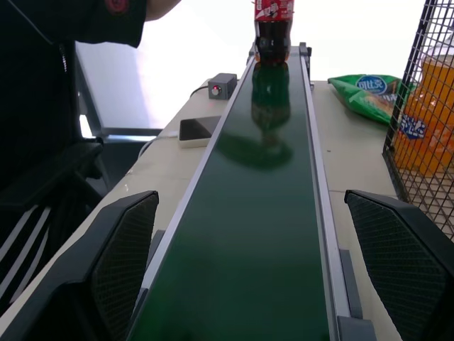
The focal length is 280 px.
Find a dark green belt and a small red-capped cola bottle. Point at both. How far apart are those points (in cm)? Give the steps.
Dark green belt: at (238, 277), depth ≈ 14.2 cm
Small red-capped cola bottle: at (273, 13), depth ≈ 39.8 cm
Offset in the image plane ≈ 28.7 cm
Depth offset = 39.8 - 14.2 = 25.6 cm
Distance = √(offset in the image plane² + depth offset²) = √(28.7² + 25.6²) = 38.5 cm
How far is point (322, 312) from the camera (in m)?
0.125
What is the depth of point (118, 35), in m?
0.532
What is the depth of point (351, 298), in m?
0.125
